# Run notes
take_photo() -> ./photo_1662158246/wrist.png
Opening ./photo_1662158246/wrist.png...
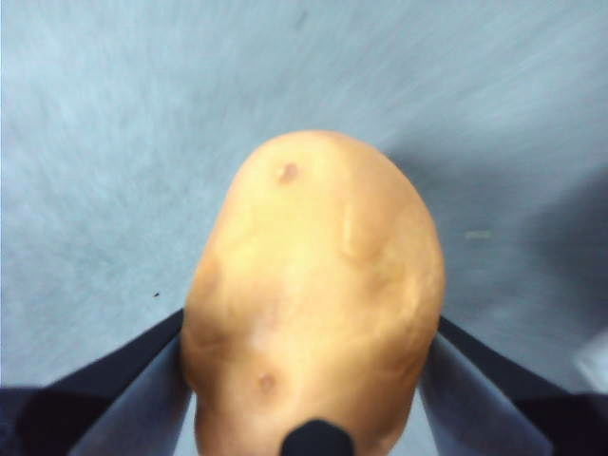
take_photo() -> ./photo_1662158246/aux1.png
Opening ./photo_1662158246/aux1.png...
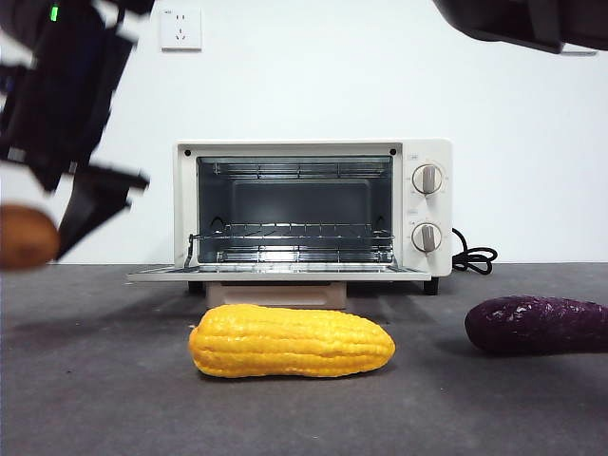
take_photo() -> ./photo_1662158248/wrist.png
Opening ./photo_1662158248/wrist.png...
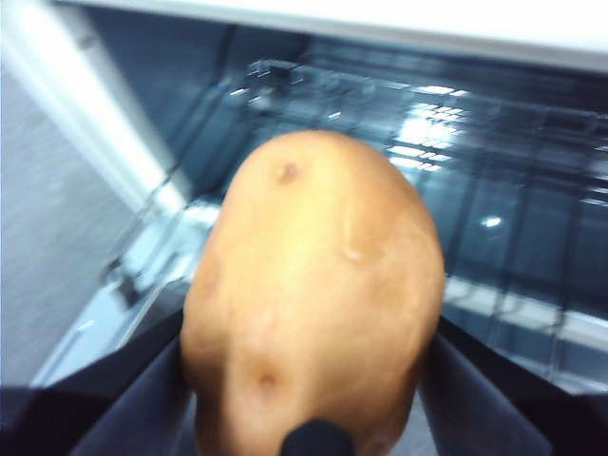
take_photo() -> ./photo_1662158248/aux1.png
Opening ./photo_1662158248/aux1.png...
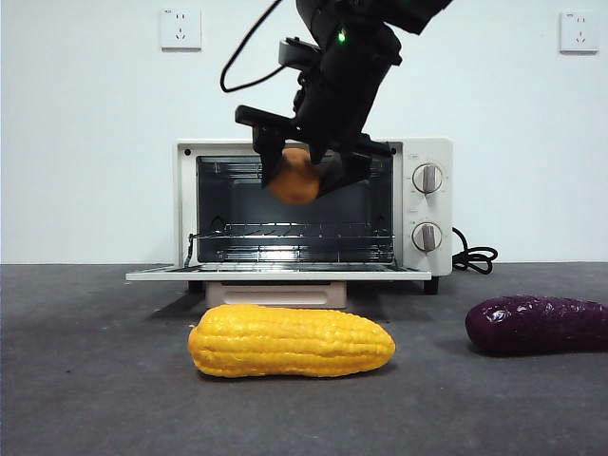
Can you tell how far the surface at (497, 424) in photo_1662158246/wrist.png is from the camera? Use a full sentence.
The surface at (497, 424) in photo_1662158246/wrist.png sits 8.4 centimeters from the camera.
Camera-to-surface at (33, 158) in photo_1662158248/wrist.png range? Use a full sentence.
The distance between the lens and the surface at (33, 158) in photo_1662158248/wrist.png is 37.9 centimeters.
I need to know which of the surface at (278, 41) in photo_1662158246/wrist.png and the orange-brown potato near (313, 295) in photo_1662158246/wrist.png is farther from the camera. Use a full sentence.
Ranking the surface at (278, 41) in photo_1662158246/wrist.png and the orange-brown potato near (313, 295) in photo_1662158246/wrist.png by depth, the farther comes out as the surface at (278, 41) in photo_1662158246/wrist.png.
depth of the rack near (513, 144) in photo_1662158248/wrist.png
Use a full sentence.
The depth of the rack near (513, 144) in photo_1662158248/wrist.png is 26.7 centimeters.
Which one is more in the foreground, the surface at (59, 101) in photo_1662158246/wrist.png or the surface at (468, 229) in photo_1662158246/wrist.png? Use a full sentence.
Looking at the surface at (59, 101) in photo_1662158246/wrist.png and the surface at (468, 229) in photo_1662158246/wrist.png, what sits nearer the lens is the surface at (468, 229) in photo_1662158246/wrist.png.
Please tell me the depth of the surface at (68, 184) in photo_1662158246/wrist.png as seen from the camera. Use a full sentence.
Along the camera's viewing axis, the surface at (68, 184) in photo_1662158246/wrist.png is 21.0 centimeters out.
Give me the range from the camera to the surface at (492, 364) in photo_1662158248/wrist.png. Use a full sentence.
The depth of the surface at (492, 364) in photo_1662158248/wrist.png is 9.3 centimeters.
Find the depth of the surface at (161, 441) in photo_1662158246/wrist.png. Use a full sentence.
Measured from the camera, the surface at (161, 441) in photo_1662158246/wrist.png is 9.8 centimeters away.
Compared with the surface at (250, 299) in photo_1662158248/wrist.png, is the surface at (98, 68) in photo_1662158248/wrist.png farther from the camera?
Yes.
